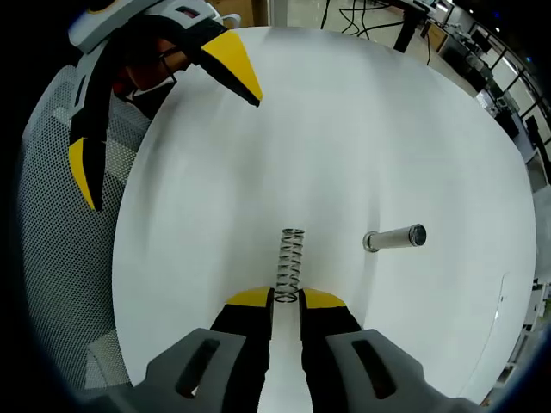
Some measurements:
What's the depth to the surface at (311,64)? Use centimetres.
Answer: 17.8 centimetres
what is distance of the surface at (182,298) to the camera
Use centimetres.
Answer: 11.9 centimetres
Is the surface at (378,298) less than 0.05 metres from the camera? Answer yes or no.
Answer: no
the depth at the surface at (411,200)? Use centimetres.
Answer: 13.6 centimetres
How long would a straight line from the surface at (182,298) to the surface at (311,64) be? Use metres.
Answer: 0.290 metres
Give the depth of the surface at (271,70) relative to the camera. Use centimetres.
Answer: 17.4 centimetres
